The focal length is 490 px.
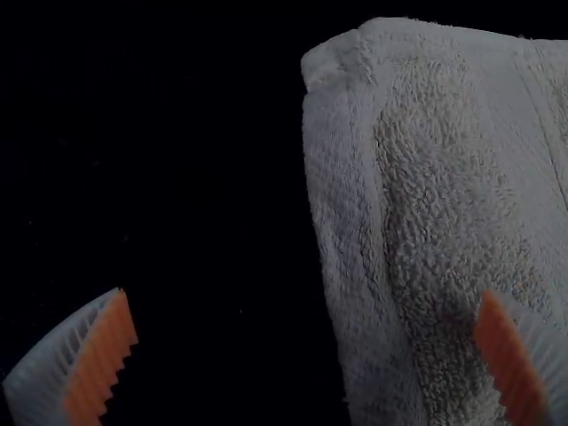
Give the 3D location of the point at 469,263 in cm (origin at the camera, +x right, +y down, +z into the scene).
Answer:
(4.2, 1.1, 12.3)

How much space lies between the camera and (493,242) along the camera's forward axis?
0.412 feet

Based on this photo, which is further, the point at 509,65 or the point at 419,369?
the point at 509,65

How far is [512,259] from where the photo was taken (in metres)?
0.12

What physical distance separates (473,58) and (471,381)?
9.9 cm

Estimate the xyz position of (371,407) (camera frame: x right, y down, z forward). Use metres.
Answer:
(0.015, 0.046, 0.112)

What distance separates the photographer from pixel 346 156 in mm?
127

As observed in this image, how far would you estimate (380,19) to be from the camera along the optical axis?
5.41 inches

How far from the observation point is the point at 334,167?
12.6 cm

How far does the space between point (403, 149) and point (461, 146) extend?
0.72 inches

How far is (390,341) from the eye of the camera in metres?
0.12

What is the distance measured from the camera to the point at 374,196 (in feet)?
0.41

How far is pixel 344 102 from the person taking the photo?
0.430ft

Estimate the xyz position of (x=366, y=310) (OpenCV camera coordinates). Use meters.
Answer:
(0.014, 0.022, 0.118)

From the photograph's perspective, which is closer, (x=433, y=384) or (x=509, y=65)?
(x=433, y=384)

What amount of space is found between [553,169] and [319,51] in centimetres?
8.1

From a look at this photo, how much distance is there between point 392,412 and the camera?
0.11 metres

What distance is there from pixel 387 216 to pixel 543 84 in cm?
8.0

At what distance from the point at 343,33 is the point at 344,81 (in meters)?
0.02

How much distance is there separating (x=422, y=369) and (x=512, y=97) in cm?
9.0
